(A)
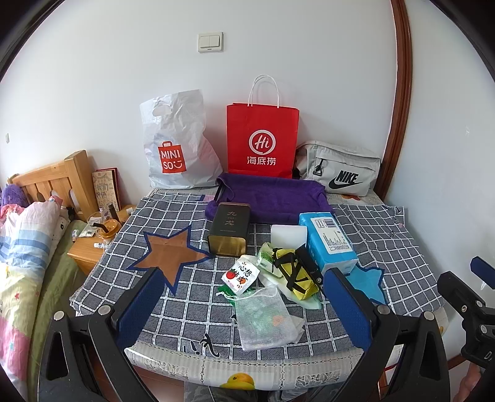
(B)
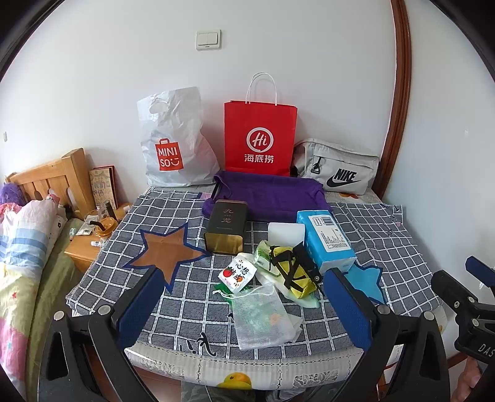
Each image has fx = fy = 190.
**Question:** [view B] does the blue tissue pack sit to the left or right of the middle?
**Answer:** right

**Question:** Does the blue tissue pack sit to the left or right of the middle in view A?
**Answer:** right

